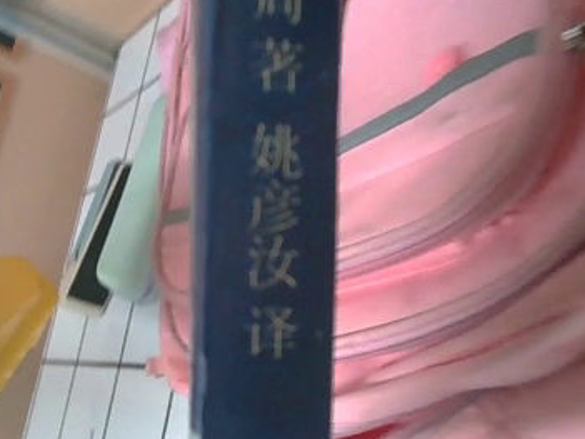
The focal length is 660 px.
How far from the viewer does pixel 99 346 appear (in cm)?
58.9

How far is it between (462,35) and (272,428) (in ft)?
0.737

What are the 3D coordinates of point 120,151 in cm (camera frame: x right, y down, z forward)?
(-18.4, -7.3, 70.4)

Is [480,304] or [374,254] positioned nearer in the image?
[480,304]

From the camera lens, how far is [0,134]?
79.5 cm

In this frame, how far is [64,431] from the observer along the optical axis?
592 mm

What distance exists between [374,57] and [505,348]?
139 mm

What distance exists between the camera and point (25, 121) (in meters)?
0.818

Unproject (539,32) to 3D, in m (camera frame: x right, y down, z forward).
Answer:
(0.076, -0.057, 0.221)

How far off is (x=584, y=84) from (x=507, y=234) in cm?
4.9

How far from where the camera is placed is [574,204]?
0.198 meters

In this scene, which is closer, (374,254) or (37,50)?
(374,254)

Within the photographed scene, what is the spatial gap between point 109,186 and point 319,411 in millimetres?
578

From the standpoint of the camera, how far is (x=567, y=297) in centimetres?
19.2

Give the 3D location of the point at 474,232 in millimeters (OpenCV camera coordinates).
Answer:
(57, 5, 214)

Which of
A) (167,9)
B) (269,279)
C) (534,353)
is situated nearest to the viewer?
(269,279)

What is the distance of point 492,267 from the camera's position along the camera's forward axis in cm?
20.8

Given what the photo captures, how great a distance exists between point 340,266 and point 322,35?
0.195m

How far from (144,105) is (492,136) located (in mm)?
532

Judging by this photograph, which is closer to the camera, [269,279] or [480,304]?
[269,279]

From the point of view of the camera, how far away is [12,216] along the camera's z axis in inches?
30.79

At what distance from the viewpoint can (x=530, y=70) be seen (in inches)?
8.42

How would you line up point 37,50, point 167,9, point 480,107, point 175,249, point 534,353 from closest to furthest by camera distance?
point 534,353 → point 480,107 → point 175,249 → point 167,9 → point 37,50
